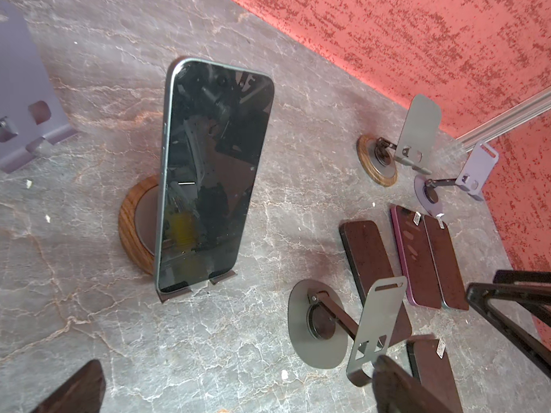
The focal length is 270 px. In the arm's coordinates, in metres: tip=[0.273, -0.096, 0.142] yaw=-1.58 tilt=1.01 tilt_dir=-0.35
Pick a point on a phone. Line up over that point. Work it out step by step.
Phone: pixel (210, 174)
Where the gripper would land: (150, 368)
Error right in the image ≈ 0.003 m
Error up in the image ≈ 0.103 m
Image right, in the arm's axes = (cos(yaw), sin(yaw)) = (cos(-1.58), sin(-1.58)) = (-0.009, -1.000)
Image up, in the arm's axes = (-sin(yaw), cos(yaw)) = (1.000, -0.009)
Move = error right × image right + error up × image up = 0.003 × (-0.009, -1.000) + 0.103 × (1.000, -0.009) = (0.103, -0.004) m
Target = tip + move = (0.273, -0.096) + (0.103, -0.004) = (0.376, -0.100) m
Length of the move = √(0.103² + (-0.004)²) = 0.103 m
Lined up already (within 0.02 m)? 0.103 ≥ 0.02, so no
